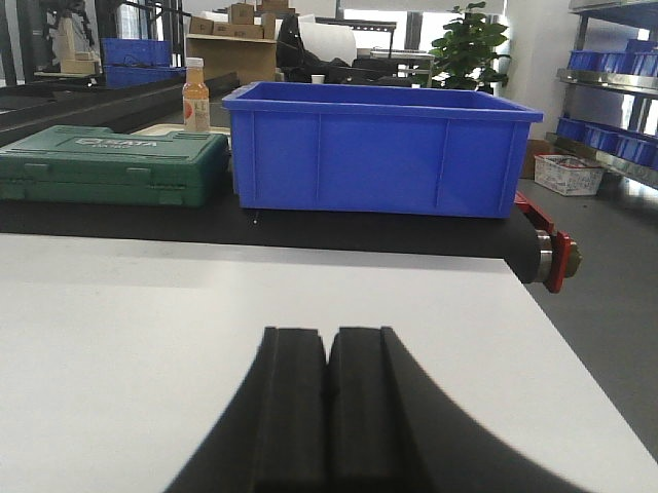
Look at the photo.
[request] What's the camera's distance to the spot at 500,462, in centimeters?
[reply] approx. 7.2 cm
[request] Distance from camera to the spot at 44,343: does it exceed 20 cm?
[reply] yes
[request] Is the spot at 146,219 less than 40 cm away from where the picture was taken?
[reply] no
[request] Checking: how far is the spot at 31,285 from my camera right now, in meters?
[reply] approx. 0.628 m
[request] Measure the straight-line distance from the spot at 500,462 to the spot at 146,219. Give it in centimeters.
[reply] approx. 78.2 cm
